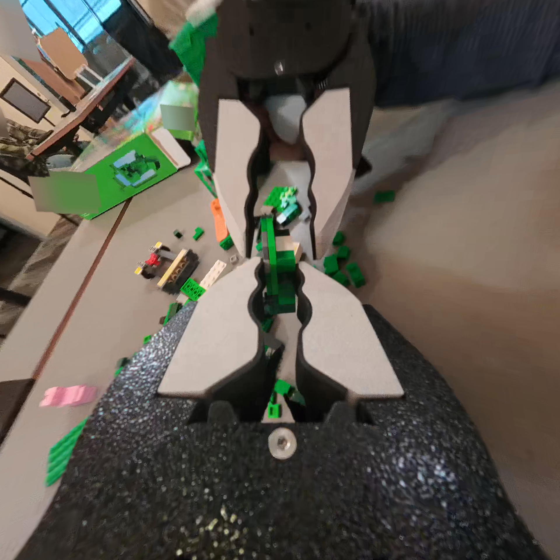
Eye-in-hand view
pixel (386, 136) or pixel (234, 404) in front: pixel (234, 404)
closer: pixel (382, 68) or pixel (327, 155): pixel (327, 155)
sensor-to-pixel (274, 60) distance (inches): 5.0
